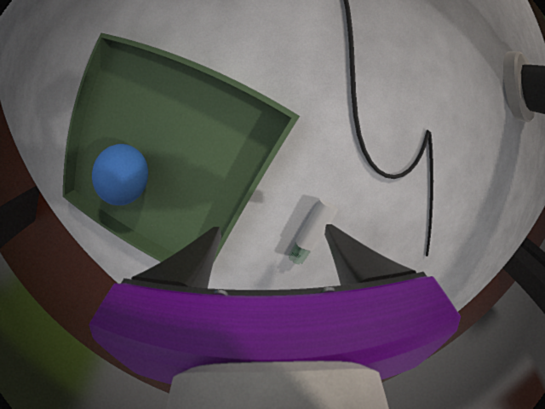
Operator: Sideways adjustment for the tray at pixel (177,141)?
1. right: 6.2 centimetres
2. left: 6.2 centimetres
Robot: 2. left: 6.2 centimetres
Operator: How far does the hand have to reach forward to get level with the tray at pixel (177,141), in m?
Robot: 0.029 metres
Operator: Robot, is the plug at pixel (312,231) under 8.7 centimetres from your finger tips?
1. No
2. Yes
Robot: 2. Yes
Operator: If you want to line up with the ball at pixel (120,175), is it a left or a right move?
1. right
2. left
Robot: 2. left
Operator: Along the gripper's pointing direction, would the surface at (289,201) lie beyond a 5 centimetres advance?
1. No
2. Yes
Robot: 1. No
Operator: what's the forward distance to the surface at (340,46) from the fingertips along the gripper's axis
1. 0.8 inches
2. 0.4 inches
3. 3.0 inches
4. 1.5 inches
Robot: 4. 1.5 inches
